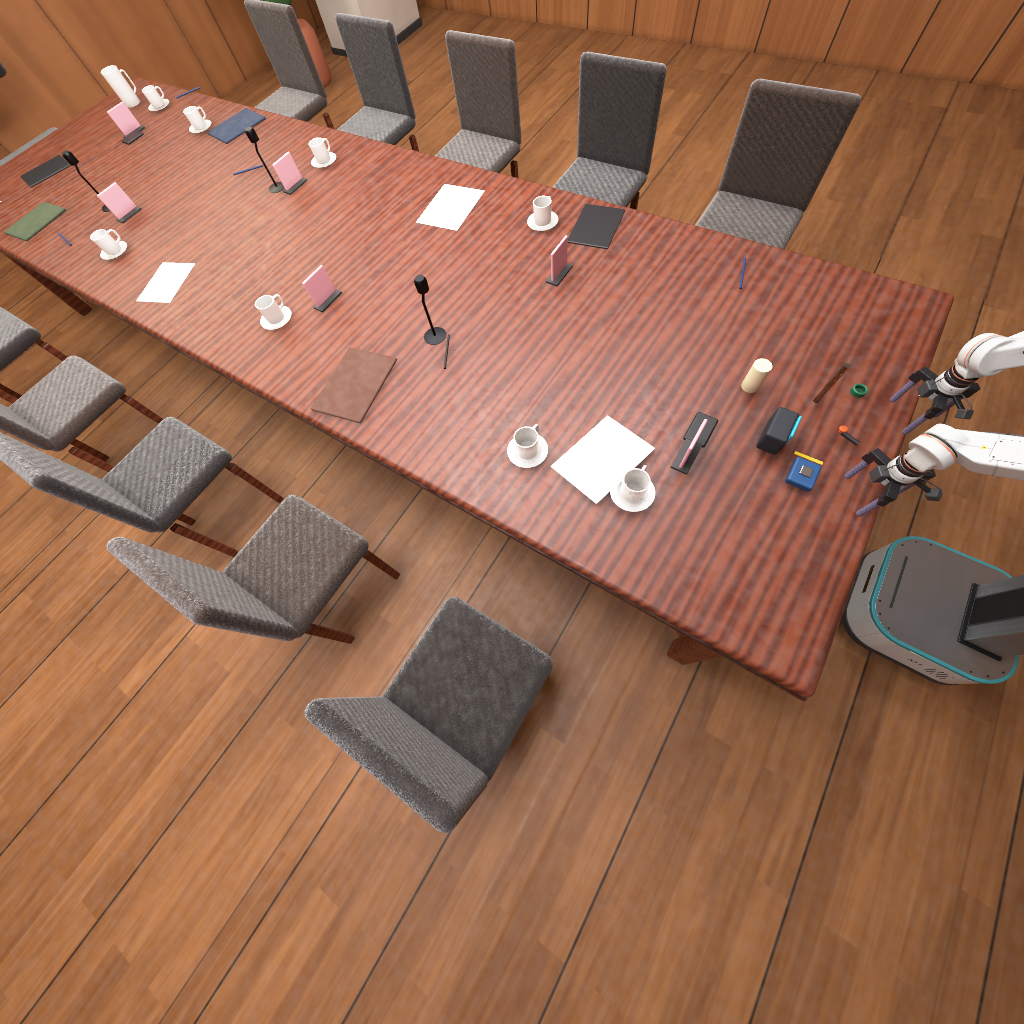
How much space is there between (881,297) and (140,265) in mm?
3505

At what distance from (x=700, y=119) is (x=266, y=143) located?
3.387 metres

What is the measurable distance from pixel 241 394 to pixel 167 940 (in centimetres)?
282.1

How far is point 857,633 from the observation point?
180.8 centimetres

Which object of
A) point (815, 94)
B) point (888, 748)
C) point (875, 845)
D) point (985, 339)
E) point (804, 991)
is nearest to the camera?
point (985, 339)

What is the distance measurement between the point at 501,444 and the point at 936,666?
74.30 inches

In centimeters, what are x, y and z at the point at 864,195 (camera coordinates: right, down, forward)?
(249.4, -223.9, 298.9)

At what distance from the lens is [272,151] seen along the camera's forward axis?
8.388 ft

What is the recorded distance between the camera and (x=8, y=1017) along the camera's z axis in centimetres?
168.4

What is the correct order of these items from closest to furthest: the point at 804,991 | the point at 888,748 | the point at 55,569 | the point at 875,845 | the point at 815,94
the point at 804,991 < the point at 875,845 < the point at 888,748 < the point at 815,94 < the point at 55,569

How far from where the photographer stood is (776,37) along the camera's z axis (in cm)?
370.2

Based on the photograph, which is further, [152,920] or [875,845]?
[152,920]

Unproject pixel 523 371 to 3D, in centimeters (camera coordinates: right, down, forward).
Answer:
(4.6, -56.5, 169.9)

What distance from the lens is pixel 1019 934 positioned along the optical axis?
4.865 feet

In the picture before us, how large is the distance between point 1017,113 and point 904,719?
15.155 ft

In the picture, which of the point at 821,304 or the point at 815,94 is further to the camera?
the point at 815,94

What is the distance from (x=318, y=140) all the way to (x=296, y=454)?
1.778 meters

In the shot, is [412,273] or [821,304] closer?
[821,304]

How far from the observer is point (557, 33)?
4.374 m

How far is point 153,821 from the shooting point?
1.904 meters

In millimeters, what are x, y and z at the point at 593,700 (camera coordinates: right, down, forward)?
(369, 853, 1911)

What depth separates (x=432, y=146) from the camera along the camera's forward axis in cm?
379.6

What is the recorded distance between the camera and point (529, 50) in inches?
169.13
